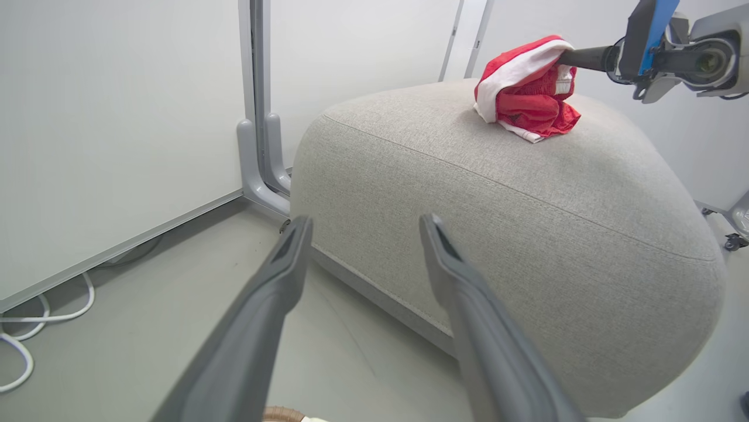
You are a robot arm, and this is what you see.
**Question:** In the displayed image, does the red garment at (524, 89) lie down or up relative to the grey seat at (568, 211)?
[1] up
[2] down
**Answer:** 1

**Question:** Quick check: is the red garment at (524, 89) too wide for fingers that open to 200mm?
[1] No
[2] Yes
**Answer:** 1

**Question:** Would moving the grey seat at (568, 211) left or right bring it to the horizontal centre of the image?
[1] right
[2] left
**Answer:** 2

